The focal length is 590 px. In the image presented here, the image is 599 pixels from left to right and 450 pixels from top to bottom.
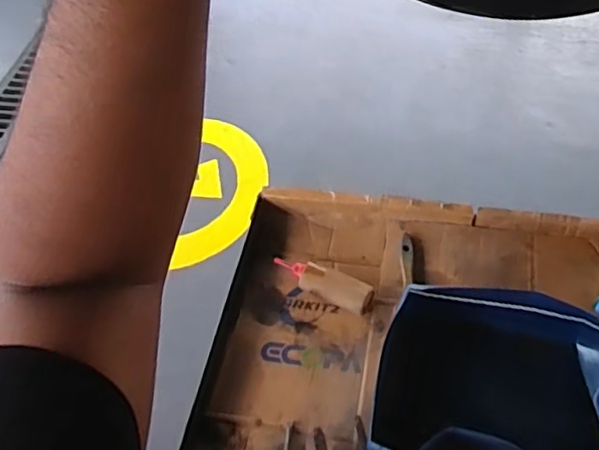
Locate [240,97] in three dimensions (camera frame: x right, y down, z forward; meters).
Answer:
(-0.225, -0.500, 2.300)

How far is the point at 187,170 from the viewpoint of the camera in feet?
1.125

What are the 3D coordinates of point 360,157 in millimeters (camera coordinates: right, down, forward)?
(228, -251, 2158)

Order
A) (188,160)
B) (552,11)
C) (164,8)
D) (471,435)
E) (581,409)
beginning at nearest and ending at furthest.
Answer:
(164,8) → (552,11) → (188,160) → (471,435) → (581,409)

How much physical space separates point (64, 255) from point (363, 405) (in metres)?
0.590

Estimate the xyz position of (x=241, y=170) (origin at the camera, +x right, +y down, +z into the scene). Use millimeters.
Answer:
(-200, -199, 2130)

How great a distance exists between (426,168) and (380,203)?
48.15 inches

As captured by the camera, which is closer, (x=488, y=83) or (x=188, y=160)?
(x=188, y=160)

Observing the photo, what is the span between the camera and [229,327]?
89.6 cm

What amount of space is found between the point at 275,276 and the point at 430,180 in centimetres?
125.6

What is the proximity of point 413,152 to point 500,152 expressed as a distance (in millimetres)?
315

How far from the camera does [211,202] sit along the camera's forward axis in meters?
2.062

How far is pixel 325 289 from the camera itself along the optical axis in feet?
2.843

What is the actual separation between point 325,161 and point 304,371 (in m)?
1.388

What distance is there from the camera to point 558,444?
0.758m

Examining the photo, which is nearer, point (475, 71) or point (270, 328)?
point (270, 328)

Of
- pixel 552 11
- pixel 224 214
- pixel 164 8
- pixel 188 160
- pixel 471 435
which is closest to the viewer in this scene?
pixel 164 8

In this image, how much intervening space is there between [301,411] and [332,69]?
177.0 cm

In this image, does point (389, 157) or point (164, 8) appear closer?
point (164, 8)

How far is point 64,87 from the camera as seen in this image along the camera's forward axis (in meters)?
0.266

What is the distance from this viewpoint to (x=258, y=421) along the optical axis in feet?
2.747

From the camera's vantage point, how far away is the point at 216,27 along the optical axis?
2.434 m

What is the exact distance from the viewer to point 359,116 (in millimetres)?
2234
